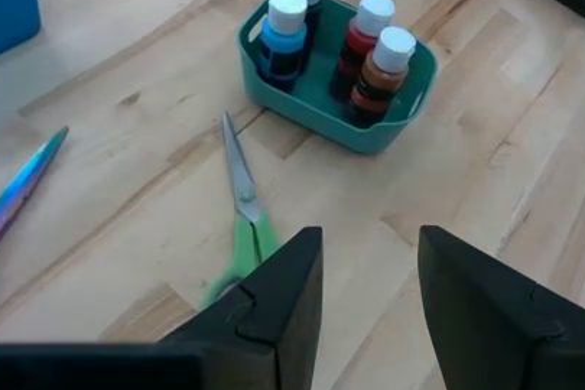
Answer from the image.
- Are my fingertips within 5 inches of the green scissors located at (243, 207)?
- no
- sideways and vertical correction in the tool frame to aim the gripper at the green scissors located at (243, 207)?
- 7.5 centimeters to the left / 9.4 centimeters down
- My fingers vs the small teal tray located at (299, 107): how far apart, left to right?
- 3.6 centimeters to the left
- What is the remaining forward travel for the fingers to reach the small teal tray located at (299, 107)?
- 26.6 centimeters
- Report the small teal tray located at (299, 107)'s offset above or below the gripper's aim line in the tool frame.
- 3.1 centimeters down
